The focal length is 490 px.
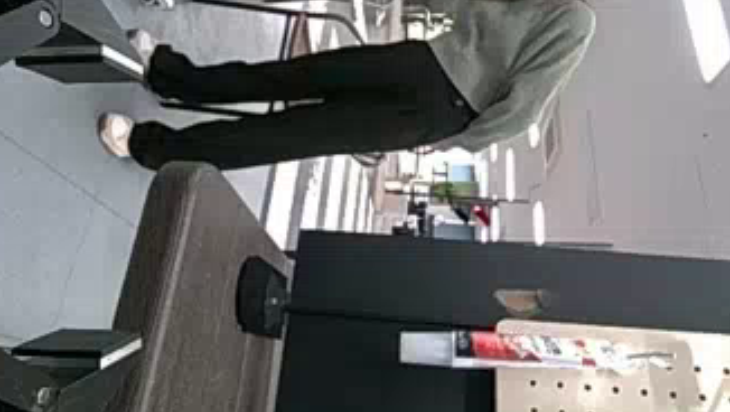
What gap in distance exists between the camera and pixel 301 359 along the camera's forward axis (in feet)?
1.921

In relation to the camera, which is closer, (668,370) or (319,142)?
(668,370)

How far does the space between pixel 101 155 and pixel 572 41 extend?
1.180 m

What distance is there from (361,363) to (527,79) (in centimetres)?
77.9

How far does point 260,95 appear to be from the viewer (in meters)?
1.334

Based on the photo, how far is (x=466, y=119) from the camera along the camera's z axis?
117.2cm

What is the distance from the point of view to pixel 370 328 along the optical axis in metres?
0.598

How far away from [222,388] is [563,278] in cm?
43.9

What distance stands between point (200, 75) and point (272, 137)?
0.365 metres

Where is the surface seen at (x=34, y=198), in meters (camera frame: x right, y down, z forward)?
(-0.731, -0.017, 1.047)

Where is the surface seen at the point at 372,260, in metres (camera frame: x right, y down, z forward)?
(0.010, 0.074, 0.651)

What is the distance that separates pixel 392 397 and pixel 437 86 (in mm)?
780

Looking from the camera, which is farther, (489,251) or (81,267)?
(81,267)

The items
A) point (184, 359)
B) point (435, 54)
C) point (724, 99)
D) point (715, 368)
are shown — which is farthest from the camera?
point (724, 99)

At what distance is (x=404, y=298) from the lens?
62.2 centimetres

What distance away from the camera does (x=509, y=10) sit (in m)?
1.093

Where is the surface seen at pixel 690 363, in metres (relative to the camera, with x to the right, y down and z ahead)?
(0.359, 0.175, 0.538)

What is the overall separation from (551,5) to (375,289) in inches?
31.88

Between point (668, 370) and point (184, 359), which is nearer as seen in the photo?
point (184, 359)

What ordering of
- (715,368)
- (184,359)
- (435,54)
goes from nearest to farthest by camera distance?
(184,359)
(715,368)
(435,54)

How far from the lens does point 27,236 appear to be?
40.59 inches

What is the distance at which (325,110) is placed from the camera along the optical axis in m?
1.202

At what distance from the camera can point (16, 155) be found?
1.000 meters
